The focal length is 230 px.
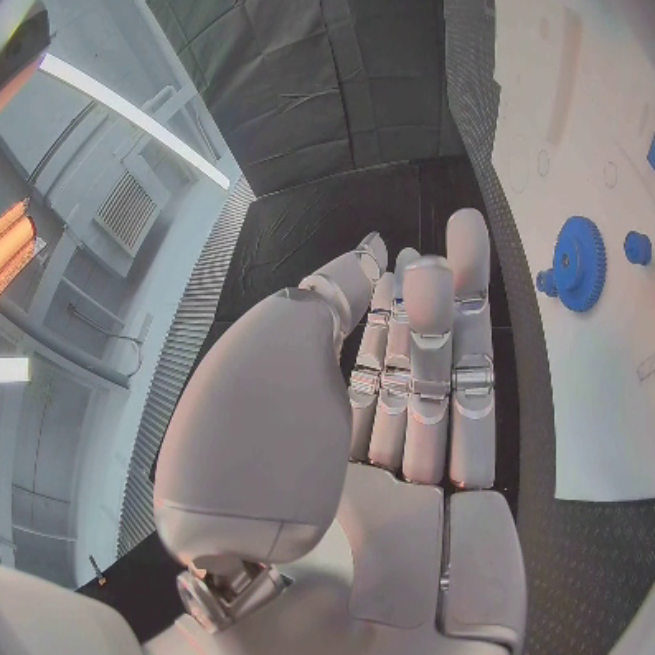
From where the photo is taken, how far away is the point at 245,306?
3.290 ft

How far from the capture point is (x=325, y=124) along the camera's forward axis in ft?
3.087

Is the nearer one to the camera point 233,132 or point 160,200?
point 233,132

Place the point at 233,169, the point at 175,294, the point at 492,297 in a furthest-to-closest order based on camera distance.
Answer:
1. the point at 233,169
2. the point at 175,294
3. the point at 492,297

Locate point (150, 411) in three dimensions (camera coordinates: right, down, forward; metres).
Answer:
(-1.002, 0.380, 0.992)

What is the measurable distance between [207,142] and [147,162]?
3.042 feet

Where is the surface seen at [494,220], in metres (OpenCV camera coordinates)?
(0.267, -0.138, 0.284)

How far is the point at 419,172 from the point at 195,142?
8.316 ft

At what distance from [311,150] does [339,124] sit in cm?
20.2

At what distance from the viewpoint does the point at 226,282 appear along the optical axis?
112.8 centimetres

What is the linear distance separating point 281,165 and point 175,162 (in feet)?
5.133

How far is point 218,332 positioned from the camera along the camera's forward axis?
101.1 cm

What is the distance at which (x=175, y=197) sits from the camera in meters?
1.933

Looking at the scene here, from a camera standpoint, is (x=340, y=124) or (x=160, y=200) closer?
(x=340, y=124)

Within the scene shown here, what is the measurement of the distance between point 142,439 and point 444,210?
5.832ft

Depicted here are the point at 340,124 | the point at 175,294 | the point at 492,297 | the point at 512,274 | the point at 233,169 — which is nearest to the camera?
the point at 512,274

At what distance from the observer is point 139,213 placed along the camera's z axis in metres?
1.393

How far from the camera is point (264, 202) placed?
1.301 metres

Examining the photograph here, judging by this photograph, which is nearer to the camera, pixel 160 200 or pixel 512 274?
pixel 512 274

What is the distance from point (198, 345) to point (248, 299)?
1.113 ft

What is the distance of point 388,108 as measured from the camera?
820mm

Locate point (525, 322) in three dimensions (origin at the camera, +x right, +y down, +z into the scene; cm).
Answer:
(23.0, -0.5, 19.9)

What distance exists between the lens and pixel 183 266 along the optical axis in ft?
4.579
